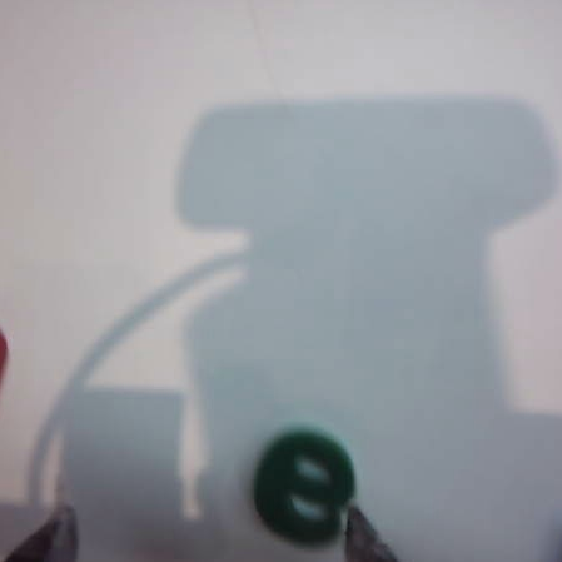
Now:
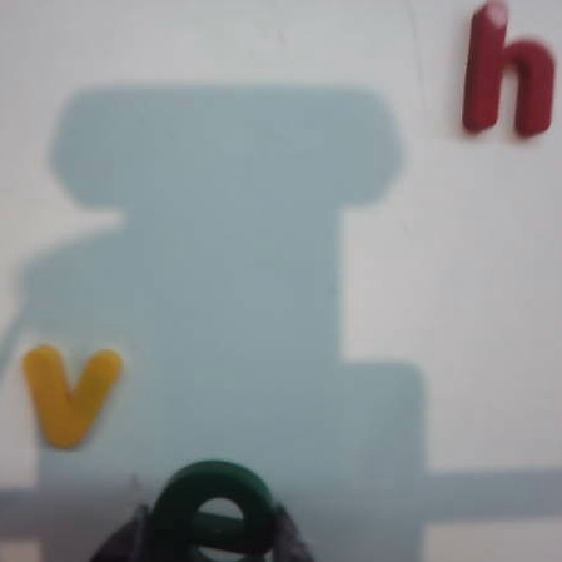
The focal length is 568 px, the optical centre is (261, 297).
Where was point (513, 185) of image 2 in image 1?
out of view
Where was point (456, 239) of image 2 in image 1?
out of view
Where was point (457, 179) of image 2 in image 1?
out of view
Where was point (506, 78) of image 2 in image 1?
out of view
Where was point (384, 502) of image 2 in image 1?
out of view
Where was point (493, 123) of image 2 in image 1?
out of view
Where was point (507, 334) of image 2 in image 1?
out of view
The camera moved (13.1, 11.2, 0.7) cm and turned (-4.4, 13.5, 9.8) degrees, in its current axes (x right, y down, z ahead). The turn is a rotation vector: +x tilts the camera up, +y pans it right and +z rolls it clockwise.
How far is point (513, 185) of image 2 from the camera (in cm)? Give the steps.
In image 1: out of view, so can't triangulate
Depth ≈ 14.4 cm
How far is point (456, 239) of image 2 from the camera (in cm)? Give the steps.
In image 1: out of view, so can't triangulate
Depth ≈ 14.4 cm
